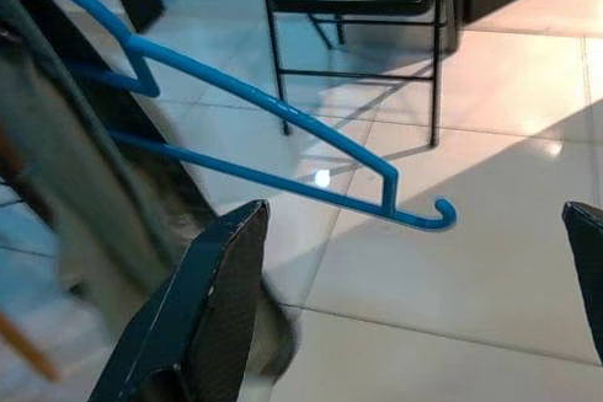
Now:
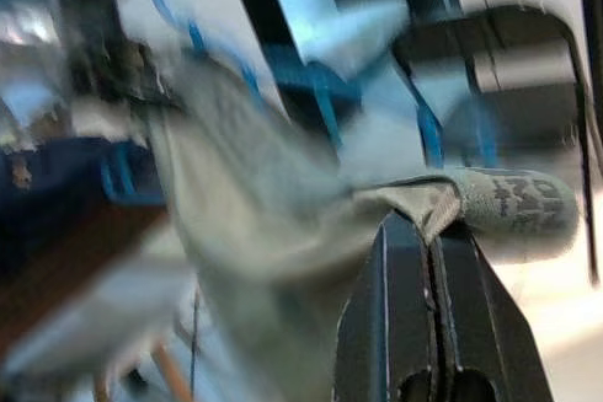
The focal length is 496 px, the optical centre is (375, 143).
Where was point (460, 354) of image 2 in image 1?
on the gripper
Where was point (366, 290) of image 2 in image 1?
on the gripper
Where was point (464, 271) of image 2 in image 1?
on the gripper
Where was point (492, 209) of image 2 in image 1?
moved
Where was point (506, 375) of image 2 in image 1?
on the gripper
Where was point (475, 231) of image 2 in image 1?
on the gripper
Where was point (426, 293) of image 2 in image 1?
on the gripper
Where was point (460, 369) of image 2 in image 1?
on the gripper
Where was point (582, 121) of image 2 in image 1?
out of view
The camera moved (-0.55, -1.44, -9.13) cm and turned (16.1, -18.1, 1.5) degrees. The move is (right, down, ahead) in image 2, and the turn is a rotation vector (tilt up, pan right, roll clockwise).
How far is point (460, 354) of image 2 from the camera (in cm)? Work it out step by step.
In image 1: it moves with the camera, so can't triangulate
Depth by eye ~ 6.7 cm
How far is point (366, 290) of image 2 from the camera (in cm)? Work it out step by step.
In image 1: it moves with the camera, so can't triangulate
Depth by eye ~ 7.7 cm
